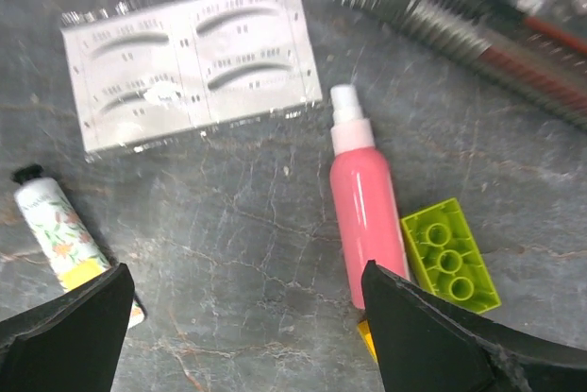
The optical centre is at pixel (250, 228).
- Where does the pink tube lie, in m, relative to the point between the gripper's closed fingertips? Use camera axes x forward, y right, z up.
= (0.068, 0.061, 0.036)
